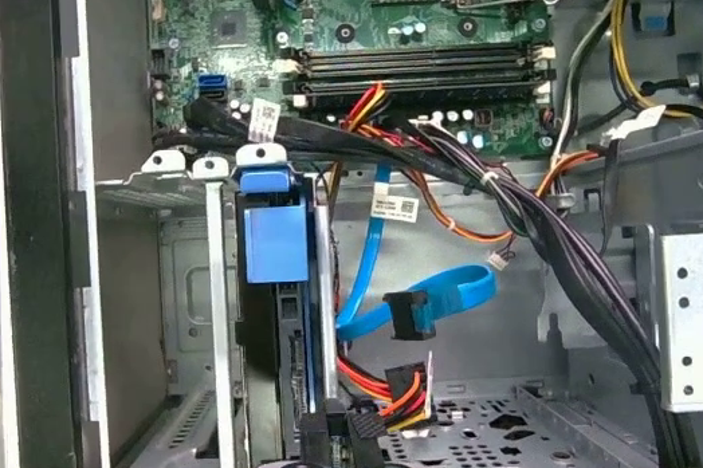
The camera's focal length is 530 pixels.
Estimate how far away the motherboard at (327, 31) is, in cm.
32.4
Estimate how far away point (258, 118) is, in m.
0.253
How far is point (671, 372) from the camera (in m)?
0.181
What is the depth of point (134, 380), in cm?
26.3
